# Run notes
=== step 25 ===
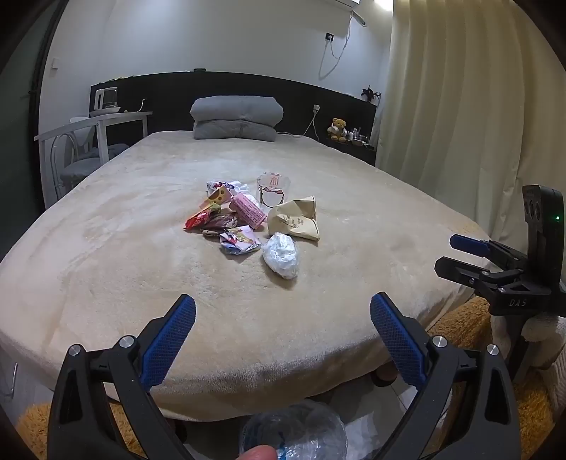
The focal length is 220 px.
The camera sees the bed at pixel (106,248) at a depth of 23.6 centimeters.
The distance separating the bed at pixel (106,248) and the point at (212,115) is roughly 140.6 centimeters.
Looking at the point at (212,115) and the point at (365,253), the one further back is the point at (212,115).
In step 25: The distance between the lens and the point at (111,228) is 28.3 centimeters.
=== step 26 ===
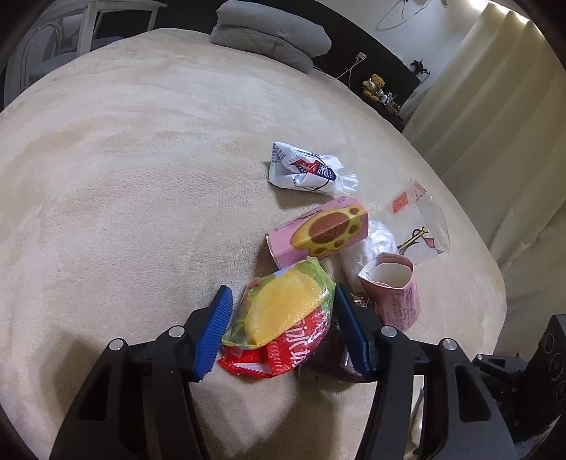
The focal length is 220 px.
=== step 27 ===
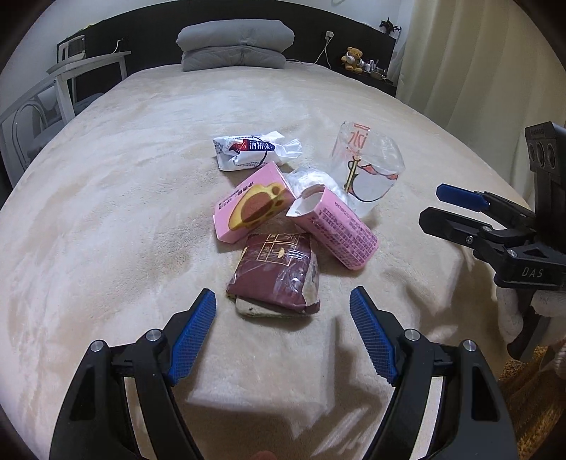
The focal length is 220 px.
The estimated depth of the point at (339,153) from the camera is 17.1 centimeters.
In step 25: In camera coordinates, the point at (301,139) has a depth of 174.7 centimeters.
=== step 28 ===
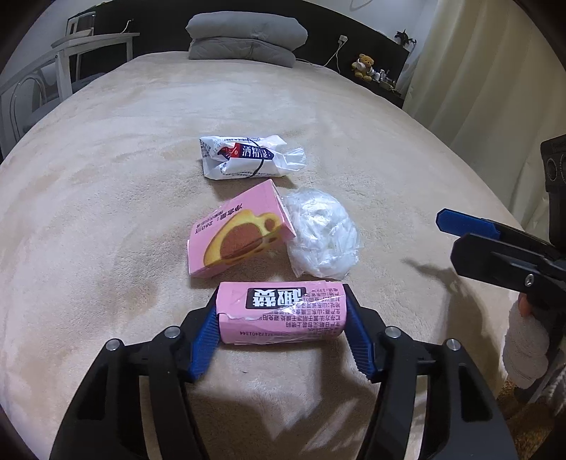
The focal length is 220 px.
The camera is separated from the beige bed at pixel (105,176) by 14.6 centimeters.
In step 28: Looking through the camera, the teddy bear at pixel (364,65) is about 135.9 centimeters away.
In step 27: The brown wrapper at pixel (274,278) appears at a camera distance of 12.6 centimeters.
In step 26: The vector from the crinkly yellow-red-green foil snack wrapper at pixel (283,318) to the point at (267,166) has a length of 13.9 centimeters.
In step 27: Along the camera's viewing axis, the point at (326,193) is 12.8 centimeters out.
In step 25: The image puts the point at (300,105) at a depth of 186.2 centimeters.
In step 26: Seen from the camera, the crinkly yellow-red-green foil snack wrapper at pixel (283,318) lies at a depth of 9.3 centimeters.
